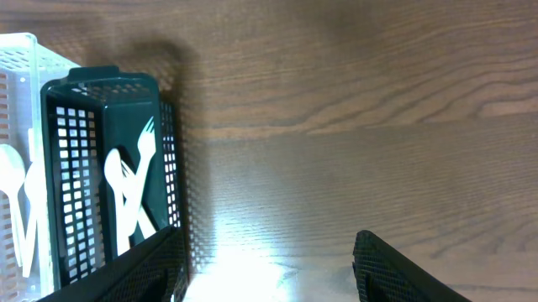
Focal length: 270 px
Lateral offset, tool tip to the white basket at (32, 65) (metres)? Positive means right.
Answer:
-0.248
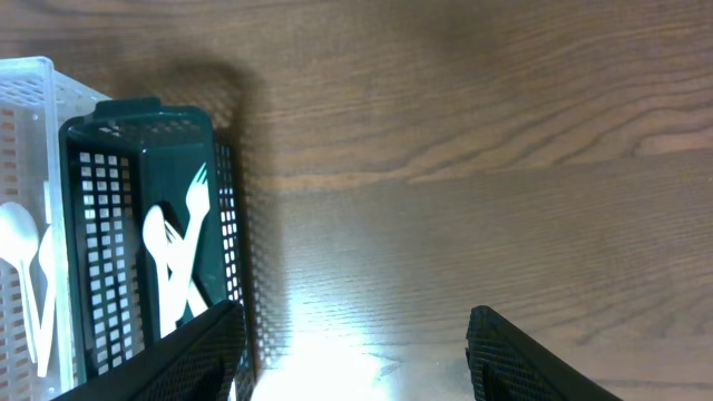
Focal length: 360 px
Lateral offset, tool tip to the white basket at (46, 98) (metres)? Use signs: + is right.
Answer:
-0.250
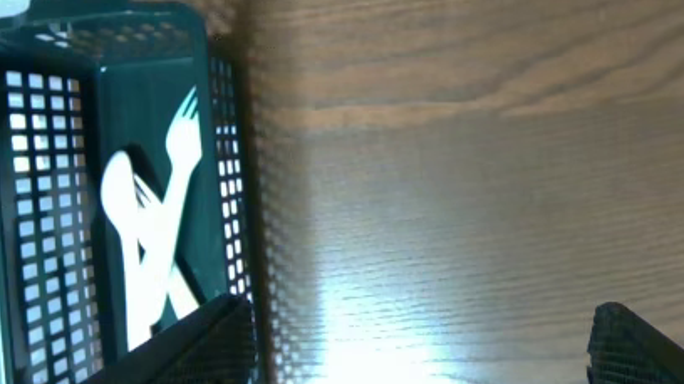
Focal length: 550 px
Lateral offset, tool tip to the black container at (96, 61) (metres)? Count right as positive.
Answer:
-0.214
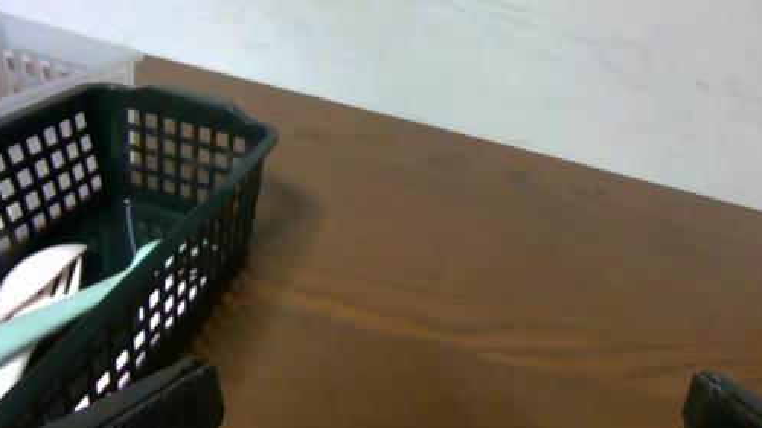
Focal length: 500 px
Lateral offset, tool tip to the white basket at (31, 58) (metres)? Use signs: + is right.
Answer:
-0.307
